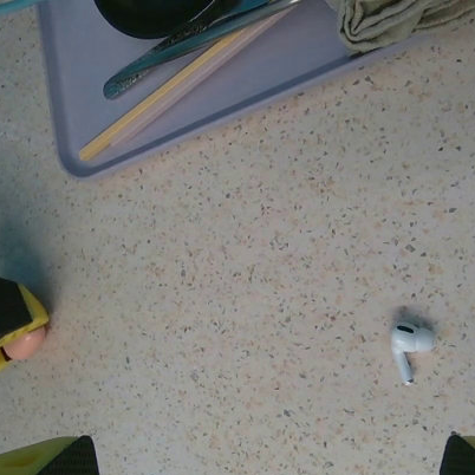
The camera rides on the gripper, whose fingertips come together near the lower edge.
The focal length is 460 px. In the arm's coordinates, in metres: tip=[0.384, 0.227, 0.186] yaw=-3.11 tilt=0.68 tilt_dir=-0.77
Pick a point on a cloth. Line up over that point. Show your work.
Cloth: pixel (371, 24)
Spot straight below the gripper: (428, 354)
Error right in the image ≈ -0.016 m
Error up in the image ≈ 0.159 m
Image right, in the arm's axes = (cos(yaw), sin(yaw)) = (cos(-3.11), sin(-3.11)) = (-1.000, -0.032)
Image up, in the arm's axes = (-sin(yaw), cos(yaw)) = (0.032, -1.000)
Move = error right × image right + error up × image up = -0.016 × (-1.000, -0.032) + 0.159 × (0.032, -1.000) = (0.021, -0.158) m
Goal = tip + move = (0.384, 0.227) + (0.021, -0.158) = (0.405, 0.069) m
Distance to move = √(0.021² + (-0.158)²) = 0.159 m
Lined up before the move (within 0.02 m)? 0.159 ≥ 0.02, so no
